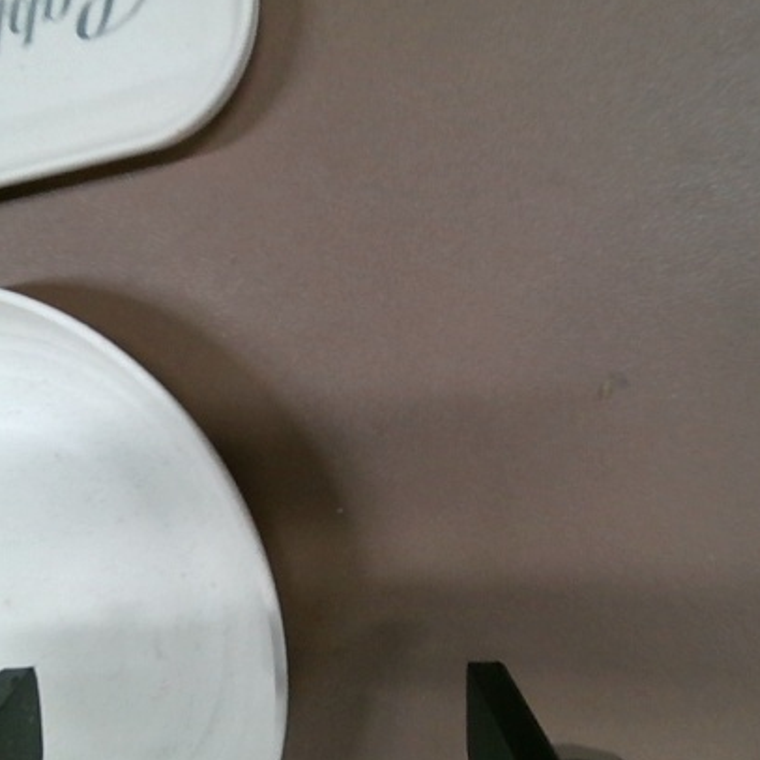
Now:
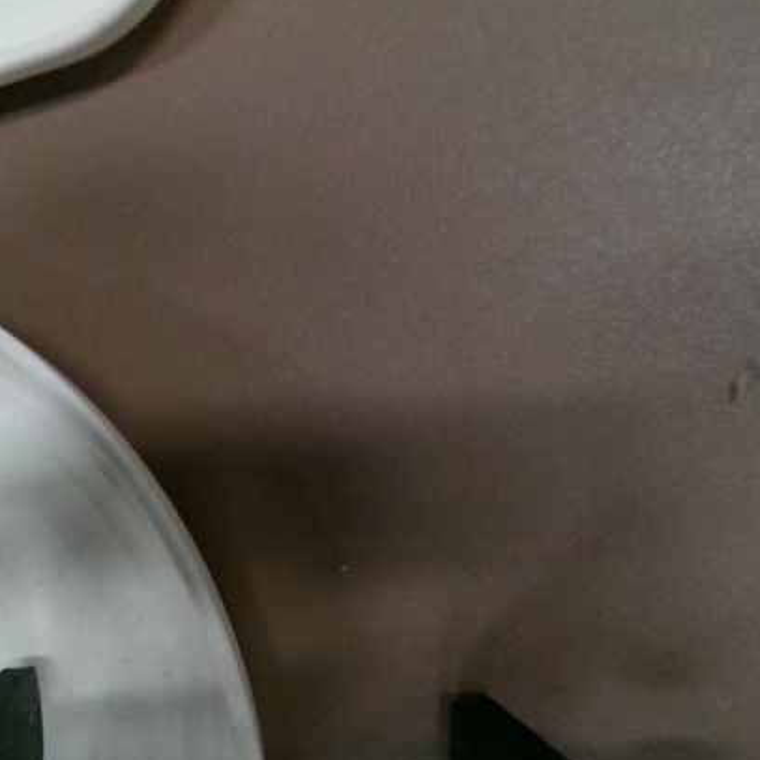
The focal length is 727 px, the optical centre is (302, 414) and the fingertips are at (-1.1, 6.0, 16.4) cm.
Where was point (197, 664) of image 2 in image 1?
[236, 576]
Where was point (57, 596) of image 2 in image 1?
[132, 529]
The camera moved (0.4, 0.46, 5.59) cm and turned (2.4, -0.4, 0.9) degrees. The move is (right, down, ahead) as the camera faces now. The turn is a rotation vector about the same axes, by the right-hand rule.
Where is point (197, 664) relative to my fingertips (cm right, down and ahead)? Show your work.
Match in image 1: (236, 576)
Lens distortion: small
Without the rotation = (236, 576) rotated by (-2.4, 0.4, -0.9) degrees = (243, 609)
Parallax in y = 609 - 664 = -55 px
Pixels from centre = 609 - 414 = 195 px
Depth = (focal length * move down - pixels from centre * move ahead) / parallax = (727 * 0.46 - 195 * 5.59) / (-55) = (334.42 - 1090.05) / (-55) = -755.63 / (-55) = 13.7 cm
Right of the camera = (x - centre x) * depth / focal length = (197 - 302) * 13.7 / 727 = -2.0 cm
Down from the camera = (y - centre y) * depth / focal length = (664 - 414) * 13.7 / 727 = 4.7 cm
Offset = (right, down, depth) - fingertips = (-2.0, 4.7, 13.7) - (-1.1, 6.0, 16.4) = (-0.9, -1.3, -2.7) cm
Between the fingers? maybe
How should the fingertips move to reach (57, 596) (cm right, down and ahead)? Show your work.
Match in image 1: (132, 529)
Lens distortion: small
Without the rotation = (132, 529) rotated by (-2.4, 0.4, -0.9) degrees = (138, 563)
Parallax in x = 138 - 57 = 81 px
Pixels from centre = 138 - 302 = -164 px
Depth = (focal length * move right - pixels from centre * move ahead) / parallax = (727 * 0.4 - (-164) * 5.59) / 81 = (290.8 - (-916.76)) / 81 = 1207.56 / 81 = 14.9 cm
Right of the camera = (x - centre x) * depth / focal length = (57 - 302) * 14.9 / 727 = -5.0 cm
Down from the camera = (y - centre y) * depth / focal length = (596 - 414) * 14.9 / 727 = 3.7 cm
Offset = (right, down, depth) - fingertips = (-5.0, 3.7, 14.9) - (-1.1, 6.0, 16.4) = (-3.9, -2.3, -1.5) cm
Between the fingers? no
